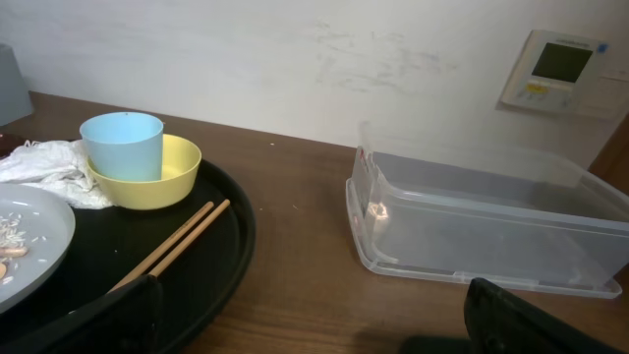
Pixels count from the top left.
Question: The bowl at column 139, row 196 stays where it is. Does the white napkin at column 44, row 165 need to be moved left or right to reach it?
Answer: Right.

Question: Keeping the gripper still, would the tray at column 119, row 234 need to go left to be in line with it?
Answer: No.

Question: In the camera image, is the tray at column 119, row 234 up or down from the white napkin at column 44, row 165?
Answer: Down.

